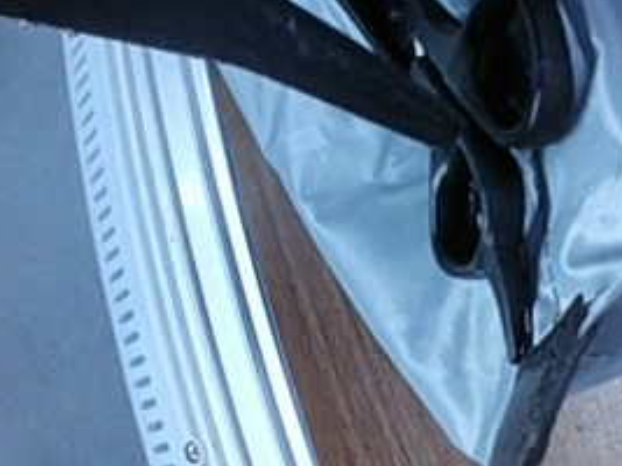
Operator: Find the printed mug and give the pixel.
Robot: Printed mug not visible.
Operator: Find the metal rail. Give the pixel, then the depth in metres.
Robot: (161, 362), 0.374 m
